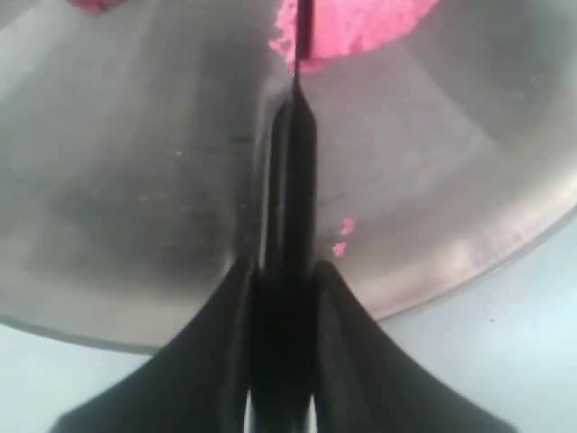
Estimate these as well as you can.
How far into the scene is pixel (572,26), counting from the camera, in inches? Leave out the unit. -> 5.1
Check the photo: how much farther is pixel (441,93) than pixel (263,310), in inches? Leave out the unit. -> 0.9
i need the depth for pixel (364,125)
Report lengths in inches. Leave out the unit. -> 5.1
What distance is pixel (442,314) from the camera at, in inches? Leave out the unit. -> 6.1
